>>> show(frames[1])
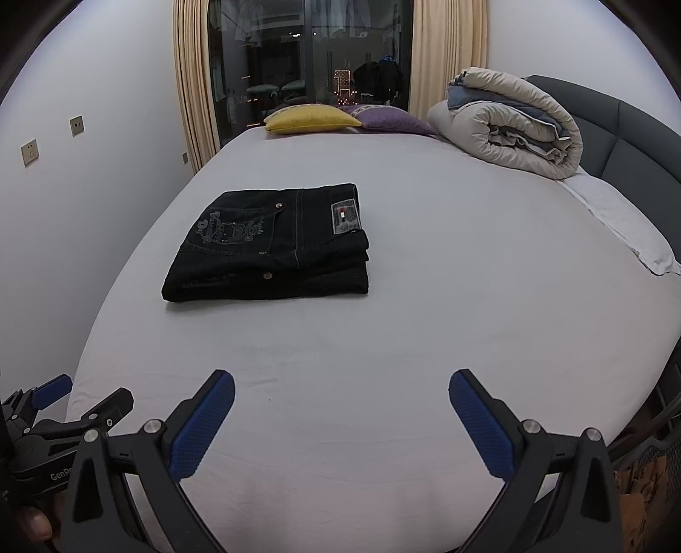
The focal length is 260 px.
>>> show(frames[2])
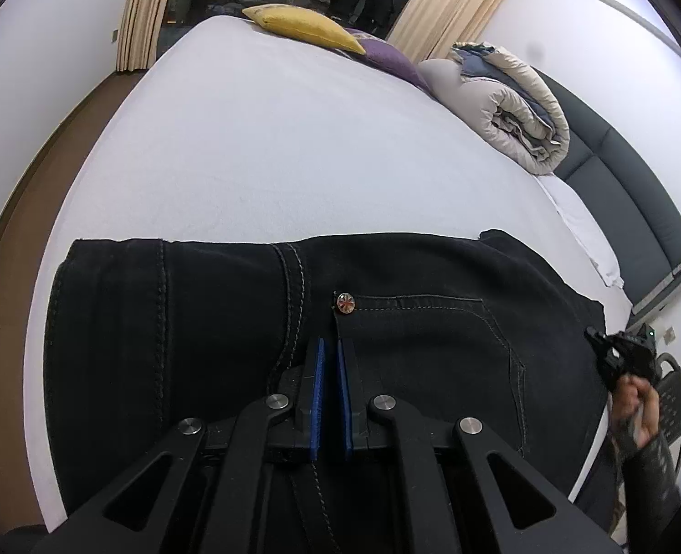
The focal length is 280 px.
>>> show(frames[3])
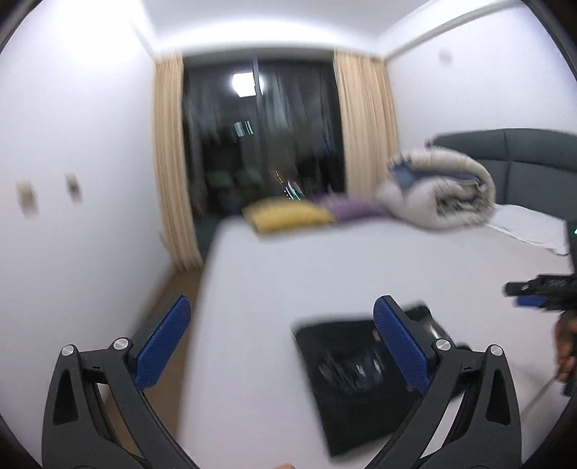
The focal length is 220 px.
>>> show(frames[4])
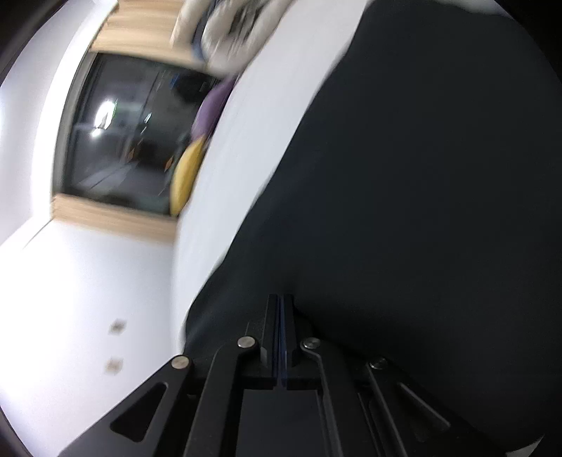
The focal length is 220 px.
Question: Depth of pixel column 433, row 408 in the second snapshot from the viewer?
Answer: 13.3 centimetres

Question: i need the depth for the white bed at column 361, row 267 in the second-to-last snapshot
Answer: 65.5 centimetres

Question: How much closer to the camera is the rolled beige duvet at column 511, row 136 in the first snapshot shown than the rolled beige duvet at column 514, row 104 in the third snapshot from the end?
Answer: 12.4 centimetres

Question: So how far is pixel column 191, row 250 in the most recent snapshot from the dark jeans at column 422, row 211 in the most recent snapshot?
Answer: 55.8 centimetres

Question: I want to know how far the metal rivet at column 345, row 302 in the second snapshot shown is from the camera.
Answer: 14.2 centimetres

